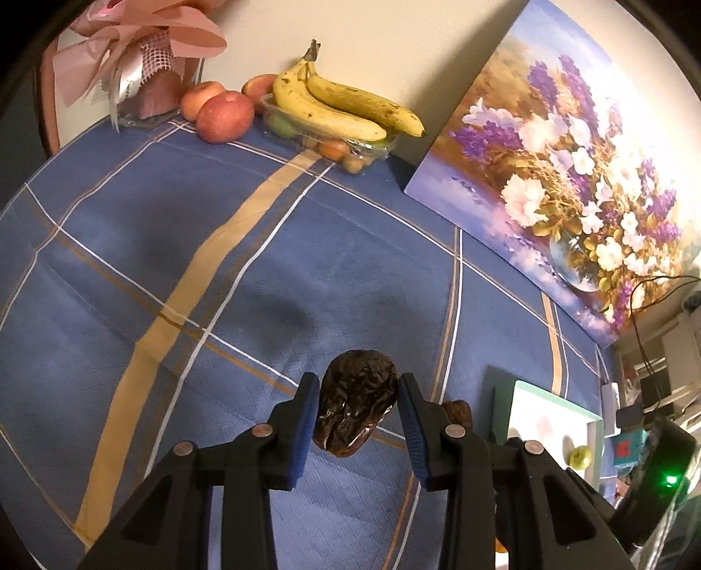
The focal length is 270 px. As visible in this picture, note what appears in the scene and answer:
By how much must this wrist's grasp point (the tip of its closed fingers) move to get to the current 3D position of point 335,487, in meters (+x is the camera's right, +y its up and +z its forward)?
(-0.013, -0.094, 0.032)

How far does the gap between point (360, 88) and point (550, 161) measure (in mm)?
295

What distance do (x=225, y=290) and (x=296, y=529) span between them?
0.19m

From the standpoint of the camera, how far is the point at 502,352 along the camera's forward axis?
0.914 ft

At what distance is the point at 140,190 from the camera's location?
0.20 metres

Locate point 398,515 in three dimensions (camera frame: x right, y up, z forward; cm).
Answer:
(3.5, -16.4, 16.6)

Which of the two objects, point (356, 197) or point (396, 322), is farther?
point (356, 197)

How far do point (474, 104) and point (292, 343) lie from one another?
1.118 ft

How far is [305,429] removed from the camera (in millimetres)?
83

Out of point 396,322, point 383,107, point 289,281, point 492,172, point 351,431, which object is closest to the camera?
point 351,431

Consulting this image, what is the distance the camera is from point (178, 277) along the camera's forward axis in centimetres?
18.4

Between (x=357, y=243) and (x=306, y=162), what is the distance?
0.456ft

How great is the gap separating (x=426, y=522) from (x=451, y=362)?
6.04 inches

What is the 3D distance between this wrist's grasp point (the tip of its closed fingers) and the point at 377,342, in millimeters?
99

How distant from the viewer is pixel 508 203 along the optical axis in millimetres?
311

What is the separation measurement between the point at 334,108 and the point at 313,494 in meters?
0.42

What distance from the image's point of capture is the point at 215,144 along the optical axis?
0.26 m

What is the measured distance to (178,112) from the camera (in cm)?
26.3

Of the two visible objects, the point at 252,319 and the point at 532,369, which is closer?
the point at 252,319

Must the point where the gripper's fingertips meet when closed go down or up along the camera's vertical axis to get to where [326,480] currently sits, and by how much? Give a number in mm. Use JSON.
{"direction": "down", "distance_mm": 88}

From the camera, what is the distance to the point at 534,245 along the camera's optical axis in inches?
13.38

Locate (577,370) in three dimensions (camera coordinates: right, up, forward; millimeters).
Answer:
(388, -108, 340)

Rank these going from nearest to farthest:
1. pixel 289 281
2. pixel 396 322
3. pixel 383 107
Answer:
pixel 289 281
pixel 396 322
pixel 383 107

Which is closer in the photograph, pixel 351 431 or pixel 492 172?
pixel 351 431

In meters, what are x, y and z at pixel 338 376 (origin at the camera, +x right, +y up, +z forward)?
(-0.007, -0.031, 0.120)

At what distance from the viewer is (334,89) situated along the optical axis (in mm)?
267

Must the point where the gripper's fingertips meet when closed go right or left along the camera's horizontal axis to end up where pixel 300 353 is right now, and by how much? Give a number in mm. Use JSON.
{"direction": "left", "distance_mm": 40}
